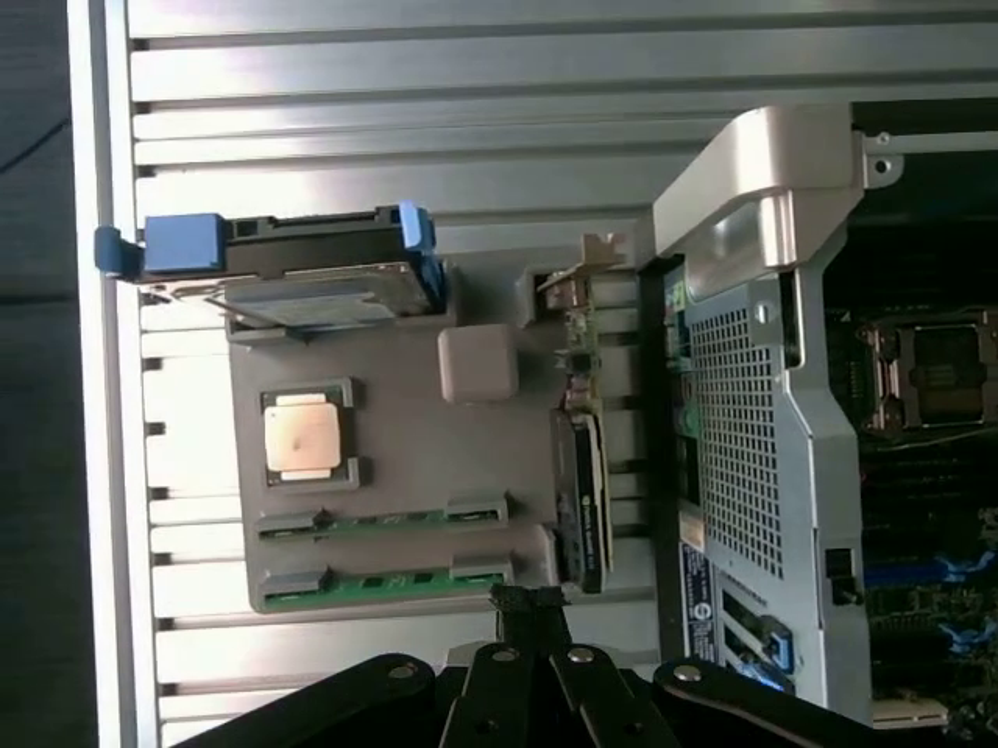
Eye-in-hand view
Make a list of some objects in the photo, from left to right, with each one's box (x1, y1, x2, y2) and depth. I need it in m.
1. green RAM stick: [257, 502, 505, 541], 0.354 m
2. CPU processor: [262, 379, 360, 488], 0.356 m
3. green RAM stick: [264, 569, 505, 612], 0.352 m
4. metal computer case: [639, 104, 989, 722], 0.240 m

